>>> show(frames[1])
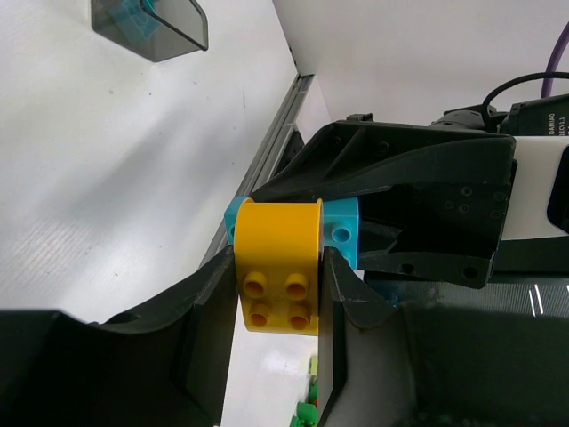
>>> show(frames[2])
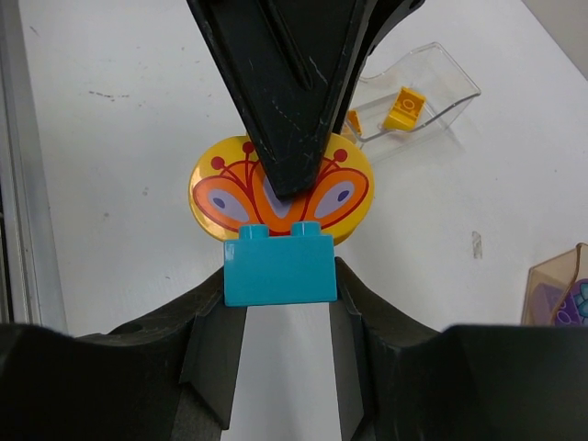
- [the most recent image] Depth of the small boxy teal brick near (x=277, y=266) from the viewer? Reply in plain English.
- Around 4.2 inches.
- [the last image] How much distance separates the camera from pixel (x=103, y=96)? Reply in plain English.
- Estimated at 14.9 inches.
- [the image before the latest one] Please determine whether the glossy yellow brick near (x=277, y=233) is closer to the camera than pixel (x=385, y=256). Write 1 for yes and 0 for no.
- 1
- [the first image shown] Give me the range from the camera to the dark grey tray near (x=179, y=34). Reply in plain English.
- The depth is 11.6 inches.
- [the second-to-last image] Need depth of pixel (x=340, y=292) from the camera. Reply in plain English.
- I'd say 3.7 inches.
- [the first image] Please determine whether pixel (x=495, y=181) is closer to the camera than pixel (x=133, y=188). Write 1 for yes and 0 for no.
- 1
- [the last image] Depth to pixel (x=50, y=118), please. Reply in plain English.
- Maybe 14.1 inches.
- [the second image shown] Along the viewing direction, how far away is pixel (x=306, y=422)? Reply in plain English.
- Close to 11.2 inches.
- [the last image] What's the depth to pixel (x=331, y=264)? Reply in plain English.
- Estimated at 4.3 inches.
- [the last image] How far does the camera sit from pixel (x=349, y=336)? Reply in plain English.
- About 3.1 inches.
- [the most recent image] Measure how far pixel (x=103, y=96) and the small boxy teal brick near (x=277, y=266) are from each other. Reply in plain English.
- The distance is about 14.4 inches.
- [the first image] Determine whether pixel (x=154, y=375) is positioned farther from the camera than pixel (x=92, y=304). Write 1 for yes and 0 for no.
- 0
